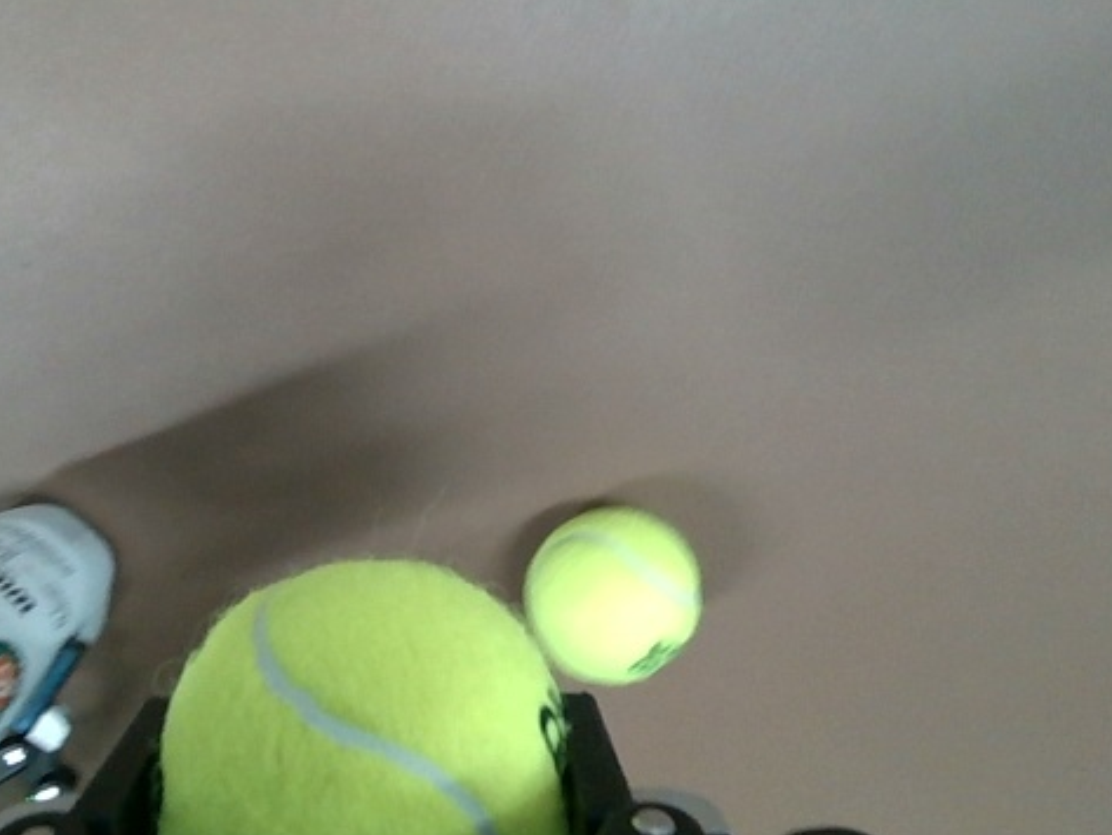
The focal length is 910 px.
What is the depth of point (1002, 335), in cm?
35.3
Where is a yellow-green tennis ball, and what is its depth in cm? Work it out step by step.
Location: (363, 735)
Opposite edges: (163, 760), (560, 760)
Span in the image = 560 - 163 = 397 px
Real span ≈ 5.7 cm
Depth = focal length × real span / span in the image = 910 × 5.7 / 397 = 13.1 cm
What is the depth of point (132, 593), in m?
0.421
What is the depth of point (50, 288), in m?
0.368
